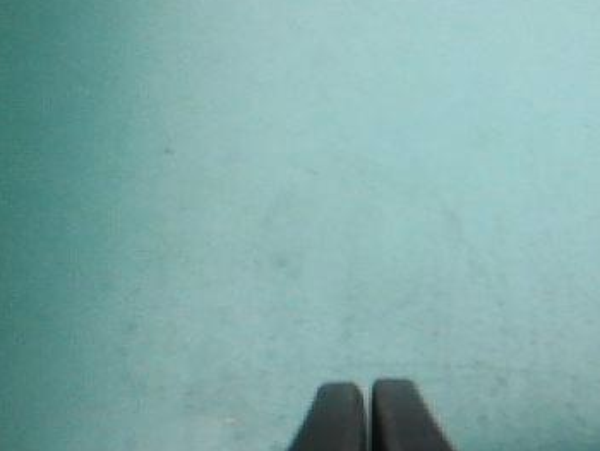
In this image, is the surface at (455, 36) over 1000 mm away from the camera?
no

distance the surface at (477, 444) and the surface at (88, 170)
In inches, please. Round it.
about 8 in

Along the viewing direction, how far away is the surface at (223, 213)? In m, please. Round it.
about 0.38 m

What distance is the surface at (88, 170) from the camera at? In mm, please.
about 371 mm

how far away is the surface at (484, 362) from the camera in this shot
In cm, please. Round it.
about 39 cm

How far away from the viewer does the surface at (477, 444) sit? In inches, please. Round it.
about 15 in

